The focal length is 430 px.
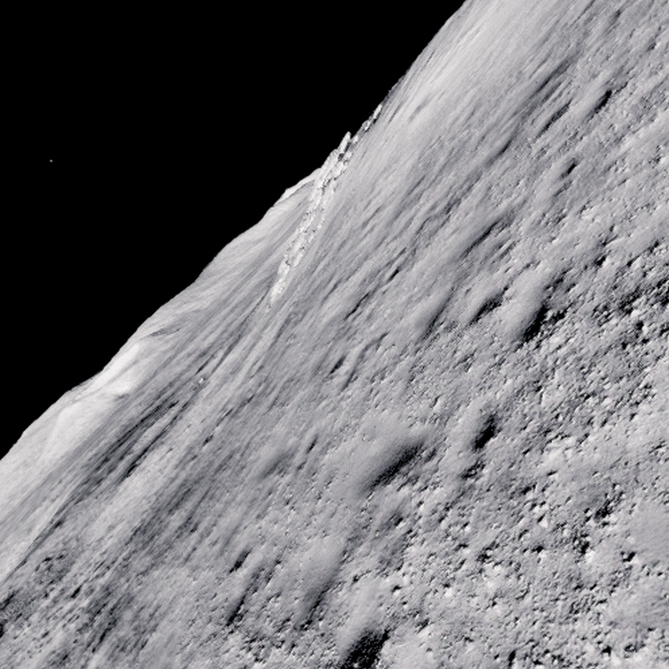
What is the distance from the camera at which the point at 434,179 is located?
11.3 metres

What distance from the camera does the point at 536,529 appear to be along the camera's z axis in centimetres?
311

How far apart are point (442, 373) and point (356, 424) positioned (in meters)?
1.84

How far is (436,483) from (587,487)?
162cm

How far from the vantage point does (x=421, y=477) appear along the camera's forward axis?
15.1 feet

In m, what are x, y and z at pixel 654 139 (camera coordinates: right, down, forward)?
(3.60, -2.17, 4.87)

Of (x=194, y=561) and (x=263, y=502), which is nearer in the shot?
(x=263, y=502)

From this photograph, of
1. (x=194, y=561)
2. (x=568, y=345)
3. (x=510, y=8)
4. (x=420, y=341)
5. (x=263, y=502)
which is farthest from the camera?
(x=510, y=8)

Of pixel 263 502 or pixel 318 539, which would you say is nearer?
pixel 318 539

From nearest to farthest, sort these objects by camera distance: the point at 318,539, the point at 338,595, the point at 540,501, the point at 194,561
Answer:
the point at 540,501, the point at 338,595, the point at 318,539, the point at 194,561

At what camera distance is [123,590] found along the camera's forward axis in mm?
13008

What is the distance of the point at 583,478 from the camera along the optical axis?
3055 mm

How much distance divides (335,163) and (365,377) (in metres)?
21.0

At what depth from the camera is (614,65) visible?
686 cm

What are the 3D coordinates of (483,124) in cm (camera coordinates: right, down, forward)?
(357, -492, 1052)

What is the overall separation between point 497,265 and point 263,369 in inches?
429

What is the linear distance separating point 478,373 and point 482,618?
257 centimetres

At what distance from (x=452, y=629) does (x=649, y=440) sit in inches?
80.4

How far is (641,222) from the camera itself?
4215mm

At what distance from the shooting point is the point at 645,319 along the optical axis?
348 centimetres

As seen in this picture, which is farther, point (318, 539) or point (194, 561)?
point (194, 561)

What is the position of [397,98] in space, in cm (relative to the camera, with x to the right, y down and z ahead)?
(286, -1035, 2000)

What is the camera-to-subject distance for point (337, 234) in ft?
57.6
